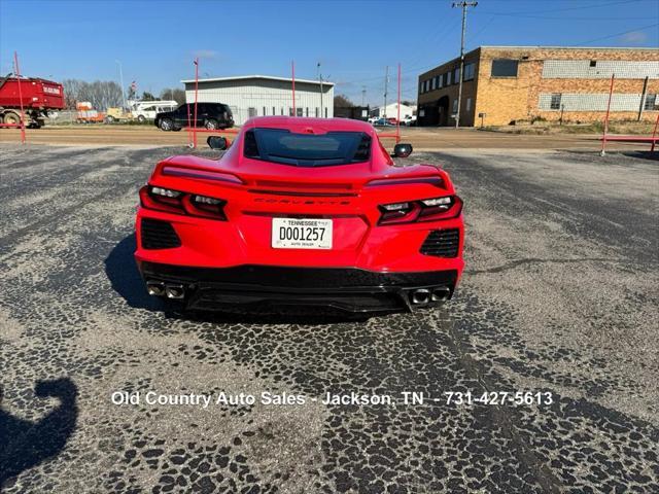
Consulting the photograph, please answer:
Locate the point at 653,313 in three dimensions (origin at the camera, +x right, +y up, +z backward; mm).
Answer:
(2351, -482, -3217)

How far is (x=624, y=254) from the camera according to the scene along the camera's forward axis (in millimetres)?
4539

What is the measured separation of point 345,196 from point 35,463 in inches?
70.4

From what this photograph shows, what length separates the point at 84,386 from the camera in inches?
87.7

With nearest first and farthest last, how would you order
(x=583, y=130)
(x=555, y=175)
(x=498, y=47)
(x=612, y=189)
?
(x=612, y=189), (x=555, y=175), (x=583, y=130), (x=498, y=47)

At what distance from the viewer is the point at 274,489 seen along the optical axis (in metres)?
1.65

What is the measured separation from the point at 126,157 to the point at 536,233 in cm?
968

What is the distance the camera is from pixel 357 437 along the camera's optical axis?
76.2 inches

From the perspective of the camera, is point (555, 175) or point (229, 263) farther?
point (555, 175)

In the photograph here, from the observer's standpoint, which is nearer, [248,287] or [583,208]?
[248,287]

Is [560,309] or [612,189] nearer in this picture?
[560,309]

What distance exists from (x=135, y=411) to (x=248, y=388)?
53 cm

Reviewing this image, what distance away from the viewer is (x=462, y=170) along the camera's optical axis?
10.2m

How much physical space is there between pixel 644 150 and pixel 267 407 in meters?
19.7

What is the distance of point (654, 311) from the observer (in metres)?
3.25

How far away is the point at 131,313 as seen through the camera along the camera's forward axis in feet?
10.00

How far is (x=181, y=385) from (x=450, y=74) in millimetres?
68663

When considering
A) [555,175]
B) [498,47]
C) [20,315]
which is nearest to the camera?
[20,315]

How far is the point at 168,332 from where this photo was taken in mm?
2785

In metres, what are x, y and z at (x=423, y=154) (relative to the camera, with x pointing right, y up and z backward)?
(2.84, 2.78, -13.34)

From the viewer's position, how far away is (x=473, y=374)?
2.42 metres

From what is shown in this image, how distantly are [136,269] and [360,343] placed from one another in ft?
7.22

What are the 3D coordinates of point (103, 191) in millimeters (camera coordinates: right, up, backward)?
(-3573, 871, -7004)
